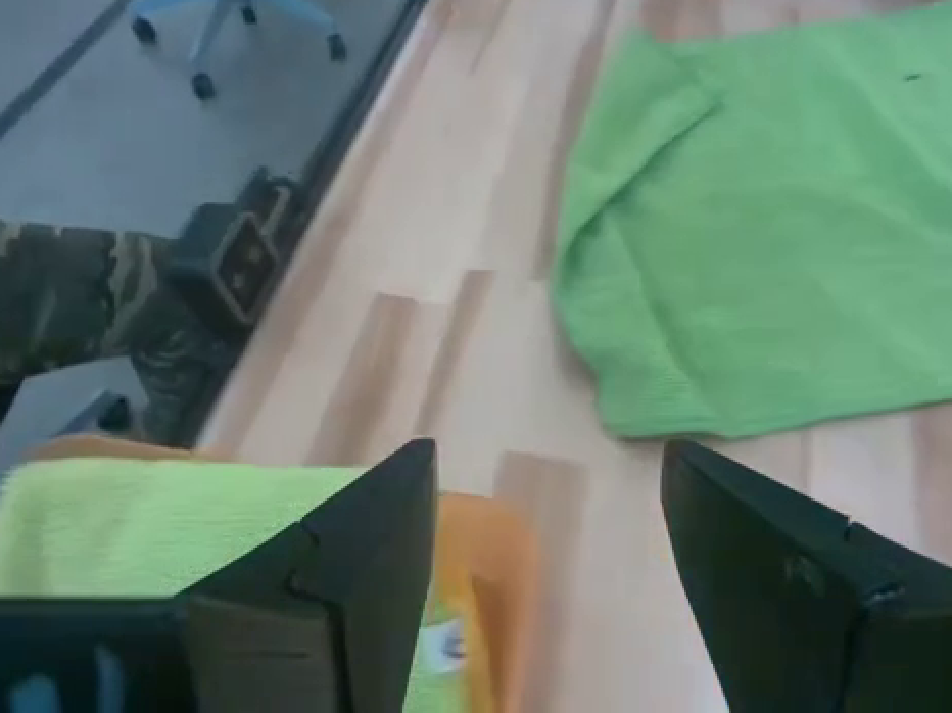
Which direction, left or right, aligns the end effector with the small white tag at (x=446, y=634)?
left
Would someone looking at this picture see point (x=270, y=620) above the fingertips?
no
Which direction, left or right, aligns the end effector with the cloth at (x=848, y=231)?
right
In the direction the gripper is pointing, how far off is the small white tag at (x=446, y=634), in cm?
approx. 6.8 cm
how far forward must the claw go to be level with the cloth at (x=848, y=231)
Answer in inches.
approx. 10.5 in
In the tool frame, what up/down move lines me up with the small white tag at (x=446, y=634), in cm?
10.2 cm down
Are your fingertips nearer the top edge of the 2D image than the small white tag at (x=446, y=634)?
yes
